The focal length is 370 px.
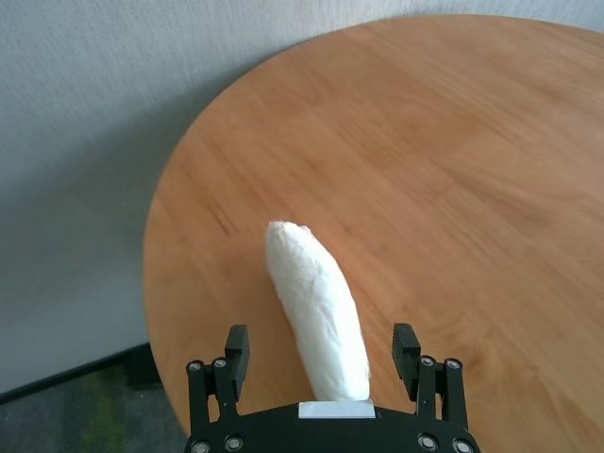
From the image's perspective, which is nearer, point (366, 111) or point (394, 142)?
point (394, 142)

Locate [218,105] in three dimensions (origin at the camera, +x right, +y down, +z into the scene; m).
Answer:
(-0.089, -0.141, 0.417)

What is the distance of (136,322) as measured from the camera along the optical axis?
0.912 m

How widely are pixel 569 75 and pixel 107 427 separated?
47.40 inches

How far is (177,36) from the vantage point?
42.6 centimetres

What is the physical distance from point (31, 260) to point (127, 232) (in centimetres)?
16.4

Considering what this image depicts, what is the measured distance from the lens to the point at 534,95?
384 millimetres

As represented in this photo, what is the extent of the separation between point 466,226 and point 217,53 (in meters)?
0.357

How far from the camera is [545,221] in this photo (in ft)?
0.981

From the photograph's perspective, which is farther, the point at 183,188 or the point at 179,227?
the point at 183,188

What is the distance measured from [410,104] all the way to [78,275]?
0.650 m

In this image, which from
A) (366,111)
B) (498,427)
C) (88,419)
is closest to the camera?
(498,427)

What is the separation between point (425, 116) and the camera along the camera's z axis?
38.0cm

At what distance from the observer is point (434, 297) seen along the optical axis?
27.0 centimetres

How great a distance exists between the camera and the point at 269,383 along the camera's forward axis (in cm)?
24.6

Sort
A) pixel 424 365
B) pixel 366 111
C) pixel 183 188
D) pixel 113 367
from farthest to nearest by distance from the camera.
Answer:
1. pixel 113 367
2. pixel 366 111
3. pixel 183 188
4. pixel 424 365

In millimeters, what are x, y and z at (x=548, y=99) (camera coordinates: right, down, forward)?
(259, -135, 379)

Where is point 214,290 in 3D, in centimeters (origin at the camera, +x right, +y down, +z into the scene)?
(-6.4, 4.6, 28.7)

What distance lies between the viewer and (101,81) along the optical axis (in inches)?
17.19

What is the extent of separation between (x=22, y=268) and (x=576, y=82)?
0.841 m

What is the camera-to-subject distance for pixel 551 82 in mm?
393

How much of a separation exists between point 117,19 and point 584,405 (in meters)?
0.524

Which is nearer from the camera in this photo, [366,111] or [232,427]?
[232,427]
